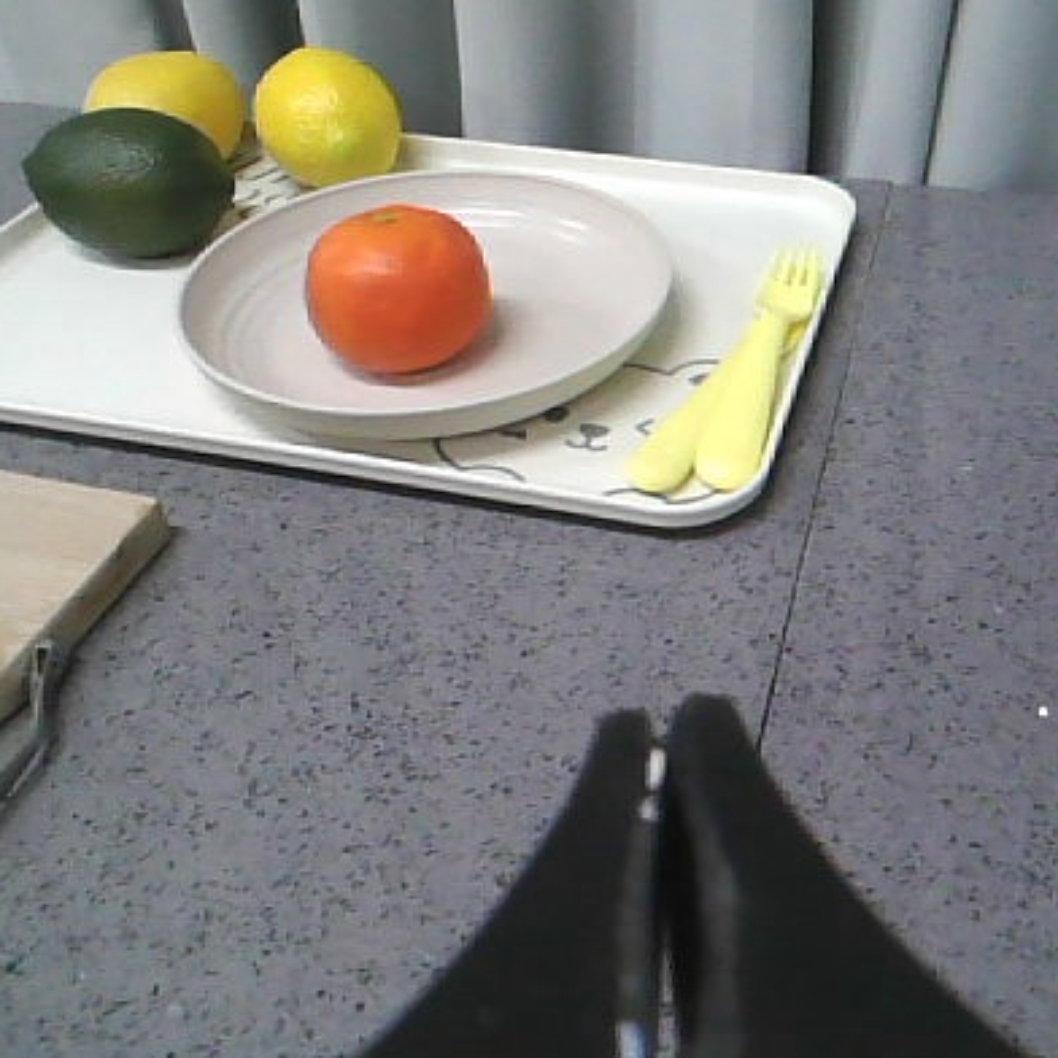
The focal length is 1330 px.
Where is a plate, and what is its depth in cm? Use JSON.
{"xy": [578, 268], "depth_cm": 58.9}
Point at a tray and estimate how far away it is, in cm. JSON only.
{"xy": [33, 330], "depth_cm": 56.3}
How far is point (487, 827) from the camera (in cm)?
35.3
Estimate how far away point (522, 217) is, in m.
0.621
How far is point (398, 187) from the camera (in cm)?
61.6
